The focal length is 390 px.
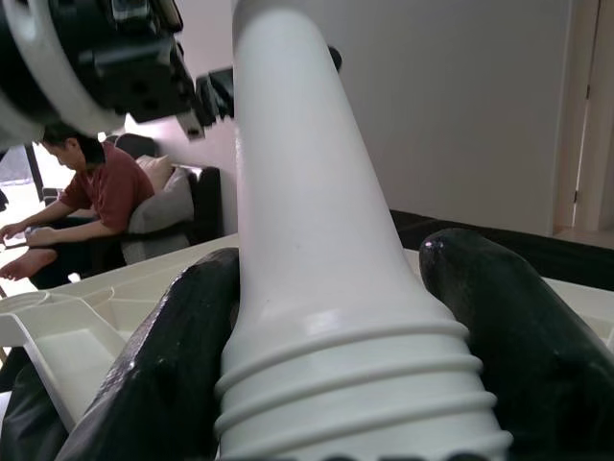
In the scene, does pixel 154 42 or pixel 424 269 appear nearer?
pixel 424 269

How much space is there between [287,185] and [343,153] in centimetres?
1.6

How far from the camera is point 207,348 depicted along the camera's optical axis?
65 mm

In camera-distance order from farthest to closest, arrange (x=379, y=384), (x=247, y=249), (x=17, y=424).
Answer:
(x=17, y=424) > (x=247, y=249) > (x=379, y=384)

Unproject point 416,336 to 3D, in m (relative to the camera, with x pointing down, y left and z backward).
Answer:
(0.017, -0.017, -0.061)

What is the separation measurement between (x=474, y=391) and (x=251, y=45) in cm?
10.8

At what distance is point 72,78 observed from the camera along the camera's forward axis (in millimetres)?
127

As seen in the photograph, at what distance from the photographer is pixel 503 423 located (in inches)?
2.47

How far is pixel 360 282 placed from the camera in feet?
0.219

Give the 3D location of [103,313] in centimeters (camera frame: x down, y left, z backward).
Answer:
(9.1, 21.2, -39.8)

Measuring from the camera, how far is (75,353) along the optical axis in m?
0.319

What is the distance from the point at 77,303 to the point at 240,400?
40.4 cm

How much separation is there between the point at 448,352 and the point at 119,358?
0.174ft

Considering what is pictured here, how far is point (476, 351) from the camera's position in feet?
0.222

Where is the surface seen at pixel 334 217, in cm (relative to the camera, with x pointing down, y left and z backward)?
(-0.2, -0.5, -7.6)

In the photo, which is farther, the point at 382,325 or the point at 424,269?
the point at 424,269

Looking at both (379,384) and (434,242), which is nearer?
(379,384)

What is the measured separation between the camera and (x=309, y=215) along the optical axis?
7.6 cm

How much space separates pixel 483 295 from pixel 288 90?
0.215 feet

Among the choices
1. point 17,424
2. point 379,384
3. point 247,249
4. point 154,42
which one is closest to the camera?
point 379,384

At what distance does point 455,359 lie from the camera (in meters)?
0.060

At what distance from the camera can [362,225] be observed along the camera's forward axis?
3.00 inches
